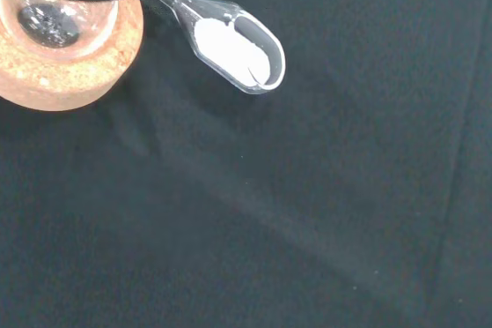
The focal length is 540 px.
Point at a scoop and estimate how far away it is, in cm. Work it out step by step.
Pixel: (232, 57)
Edges: (195, 53), (233, 4)
Span in the image = sqrt((233 - 195)^2 + (53 - 4)^2) = 62 px
Actual span ≈ 3.3 cm
Depth = focal length * actual span / span in the image = 540 * 3.3 / 62 = 28.7 cm
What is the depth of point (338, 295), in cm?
30.1
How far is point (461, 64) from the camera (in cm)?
40.2
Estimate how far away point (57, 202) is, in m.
0.24
